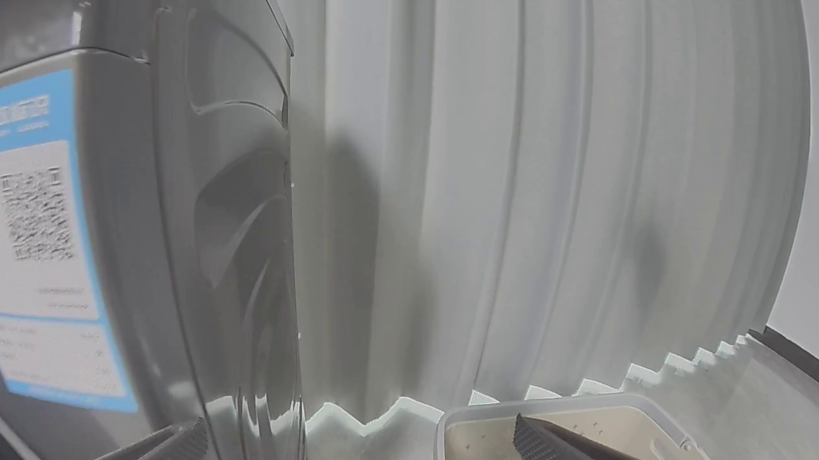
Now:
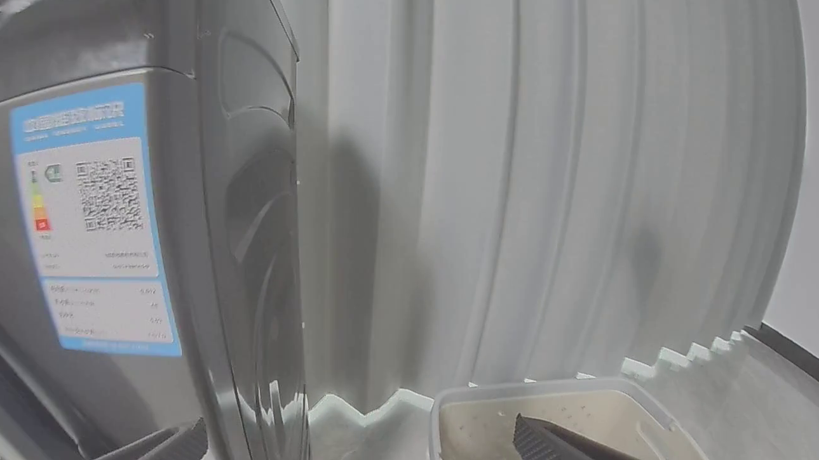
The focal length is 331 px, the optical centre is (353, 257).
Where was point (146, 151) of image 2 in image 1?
[75, 156]
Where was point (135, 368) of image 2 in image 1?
[91, 418]
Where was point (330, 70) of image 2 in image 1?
[327, 68]
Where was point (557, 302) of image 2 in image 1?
[562, 308]
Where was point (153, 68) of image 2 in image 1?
[85, 50]
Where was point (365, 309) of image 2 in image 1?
[364, 318]
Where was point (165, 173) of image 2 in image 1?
[101, 186]
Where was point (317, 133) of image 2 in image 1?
[313, 134]
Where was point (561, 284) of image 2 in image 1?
[566, 290]
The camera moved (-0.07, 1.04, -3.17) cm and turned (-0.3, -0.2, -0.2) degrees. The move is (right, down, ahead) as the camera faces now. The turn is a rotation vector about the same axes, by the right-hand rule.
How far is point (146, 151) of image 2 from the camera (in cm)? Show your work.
Same point in image 1: (75, 156)
Lens distortion: too large to triangulate
Depth by eye ~ 10.1 cm
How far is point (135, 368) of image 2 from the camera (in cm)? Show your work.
Same point in image 1: (91, 418)
Lens distortion: too large to triangulate
Depth by eye ~ 13.1 cm
